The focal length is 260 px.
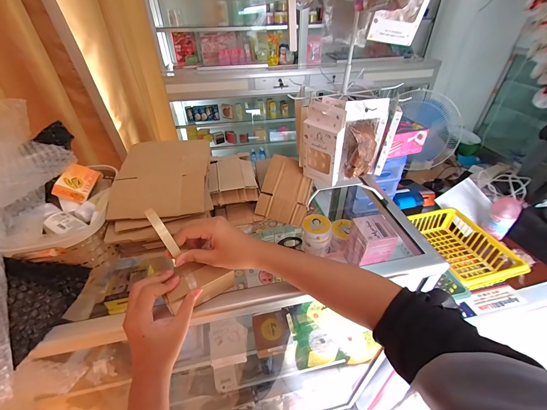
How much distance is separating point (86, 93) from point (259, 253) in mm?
794

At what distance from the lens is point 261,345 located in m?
0.556

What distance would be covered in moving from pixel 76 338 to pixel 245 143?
168.9 centimetres

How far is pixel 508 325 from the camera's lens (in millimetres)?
1264

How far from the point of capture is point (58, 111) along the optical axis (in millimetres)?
699

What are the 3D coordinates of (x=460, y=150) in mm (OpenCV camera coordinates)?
(1589, -458, 2204)

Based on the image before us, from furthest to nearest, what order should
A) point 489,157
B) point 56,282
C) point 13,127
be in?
1. point 489,157
2. point 13,127
3. point 56,282

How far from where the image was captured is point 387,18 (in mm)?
369

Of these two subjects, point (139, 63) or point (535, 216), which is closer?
point (535, 216)

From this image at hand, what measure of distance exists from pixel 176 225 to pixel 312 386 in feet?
3.646

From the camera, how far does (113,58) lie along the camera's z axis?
949 mm

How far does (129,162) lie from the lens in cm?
48.5

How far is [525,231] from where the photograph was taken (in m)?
0.743

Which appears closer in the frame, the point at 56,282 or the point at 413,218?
the point at 56,282

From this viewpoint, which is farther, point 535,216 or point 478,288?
point 535,216

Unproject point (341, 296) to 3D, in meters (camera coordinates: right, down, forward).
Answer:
(0.098, 0.132, 0.376)

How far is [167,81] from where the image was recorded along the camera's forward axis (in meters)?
1.814

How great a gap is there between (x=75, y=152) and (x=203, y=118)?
1.145m

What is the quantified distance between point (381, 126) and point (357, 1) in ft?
0.631

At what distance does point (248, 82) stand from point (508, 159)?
2121mm

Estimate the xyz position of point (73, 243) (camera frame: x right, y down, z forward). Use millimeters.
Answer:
(-304, 58, 394)

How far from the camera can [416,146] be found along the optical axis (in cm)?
68.9

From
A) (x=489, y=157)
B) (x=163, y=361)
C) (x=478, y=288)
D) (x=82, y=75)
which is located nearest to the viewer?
(x=163, y=361)
